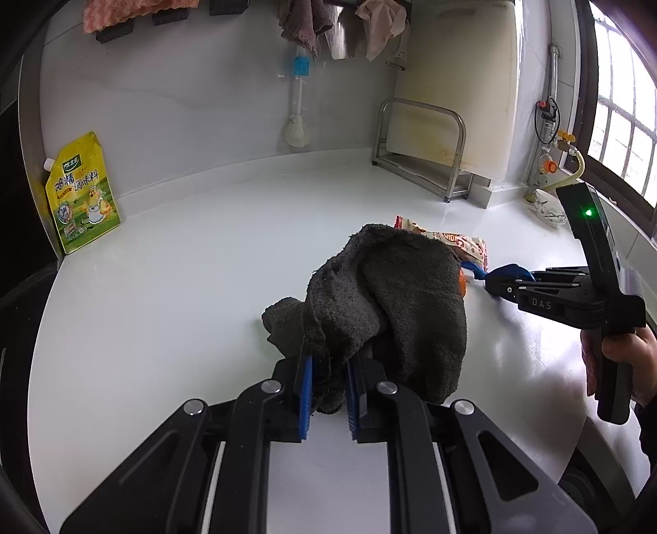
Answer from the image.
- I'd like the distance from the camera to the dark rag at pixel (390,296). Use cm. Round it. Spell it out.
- eleven centimetres
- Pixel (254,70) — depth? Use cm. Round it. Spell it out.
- thirty centimetres
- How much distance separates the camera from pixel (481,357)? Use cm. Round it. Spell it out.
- eighteen centimetres
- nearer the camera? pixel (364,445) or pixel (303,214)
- pixel (364,445)
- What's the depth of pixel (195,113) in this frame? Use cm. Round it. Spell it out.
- thirty centimetres
